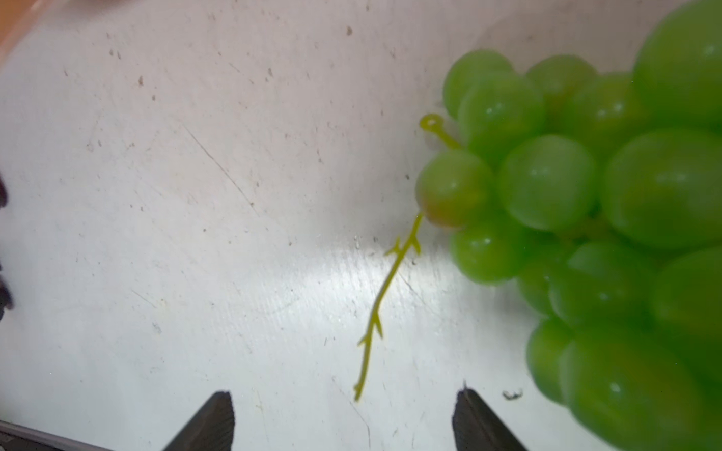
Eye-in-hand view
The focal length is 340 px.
sensor-to-point at [544, 120] distance: 0.074 metres
sensor-to-point at [98, 188] distance: 0.181 metres
sensor-to-point at [535, 144] distance: 0.067 metres
sensor-to-point at [440, 270] distance: 0.126 metres
sensor-to-point at [419, 123] distance: 0.112 metres
sensor-to-point at [394, 232] distance: 0.128 metres
